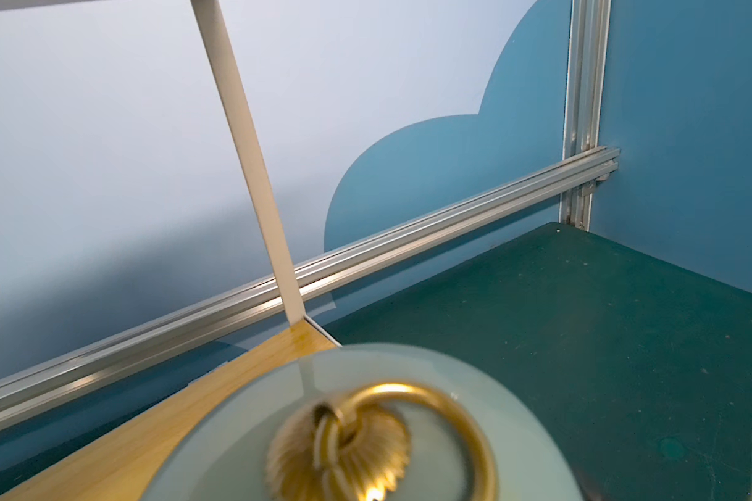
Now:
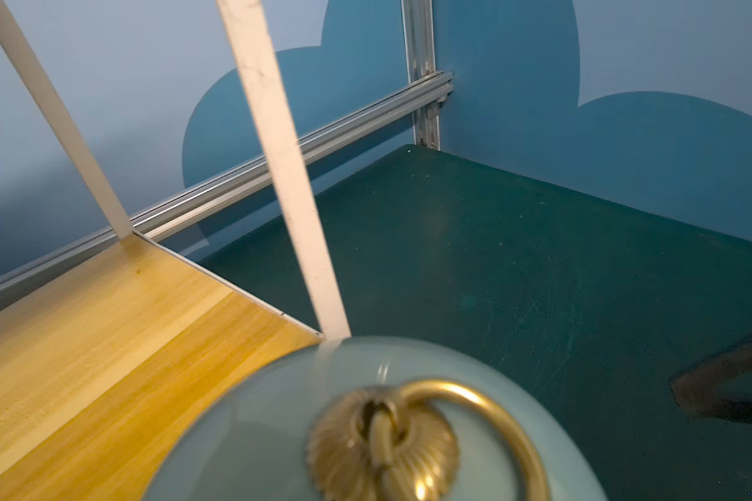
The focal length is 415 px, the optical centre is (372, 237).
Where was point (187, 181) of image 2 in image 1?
[327, 245]
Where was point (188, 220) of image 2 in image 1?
[329, 286]
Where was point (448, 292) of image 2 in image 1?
[640, 430]
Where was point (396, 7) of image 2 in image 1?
[560, 77]
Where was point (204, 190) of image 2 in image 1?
[348, 256]
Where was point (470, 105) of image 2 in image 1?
[637, 187]
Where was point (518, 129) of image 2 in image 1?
[705, 223]
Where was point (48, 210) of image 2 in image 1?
[202, 258]
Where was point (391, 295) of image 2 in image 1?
[560, 417]
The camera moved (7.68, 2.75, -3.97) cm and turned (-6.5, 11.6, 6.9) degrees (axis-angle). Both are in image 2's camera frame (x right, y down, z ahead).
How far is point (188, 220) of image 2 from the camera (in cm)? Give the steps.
Match in image 1: (329, 286)
Lens distortion: small
Corrected for the turn = (329, 286) rotated by (6.5, -11.6, -6.9) degrees = (246, 250)
Parallax in x = 246 - 188 = 58 px
Pixels from centre = 246 - 372 = -126 px
Depth = (focal length · move right - pixels from centre · move ahead) / parallax = (415 · 7.68 - (-126) · (-3.97)) / 58 = (3187.2 - 500.22) / 58 = 2686.98 / 58 = 46.3 cm
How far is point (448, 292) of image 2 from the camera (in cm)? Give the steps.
Match in image 1: (640, 430)
Lens distortion: small, but non-square pixels can throw off triangulation
Depth by eye ≈ 41.4 cm
